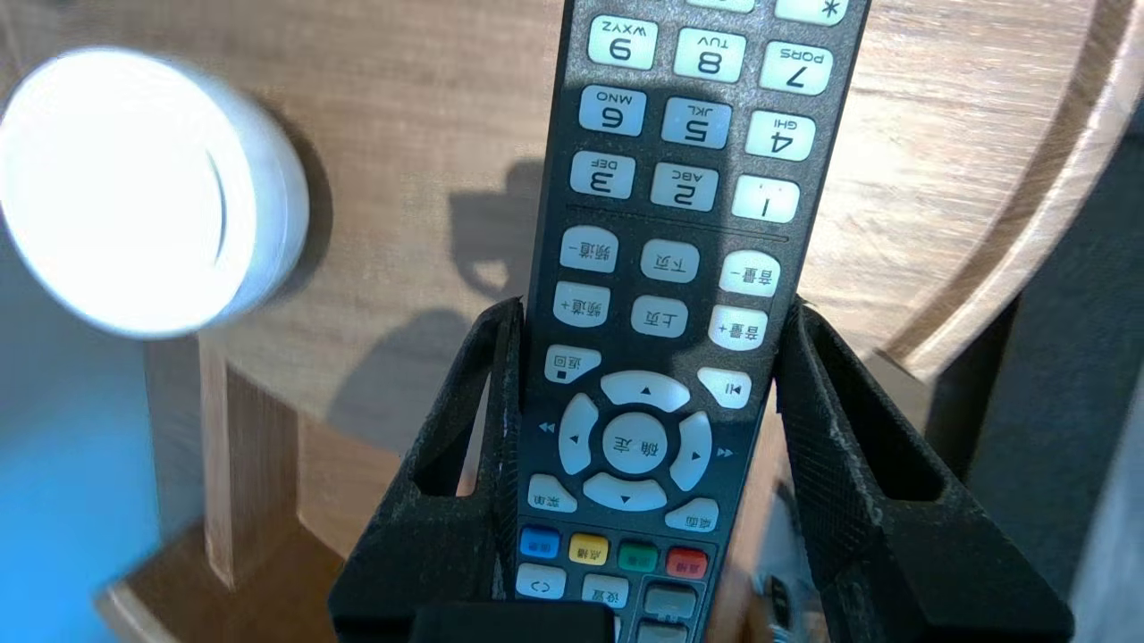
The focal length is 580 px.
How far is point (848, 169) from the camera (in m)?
0.190
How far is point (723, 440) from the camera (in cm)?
11.1
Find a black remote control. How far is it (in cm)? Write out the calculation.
Position in the image: (697, 104)
Opposite edges: (533, 268), (780, 329)
Span in pixels = sqrt((780 - 533)**2 + (329 - 268)**2) = 254 px
True span ~ 4.6 cm
Depth = focal length * true span / span in pixels = 580 * 4.6 / 254 = 10.5 cm
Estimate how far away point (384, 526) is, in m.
0.070
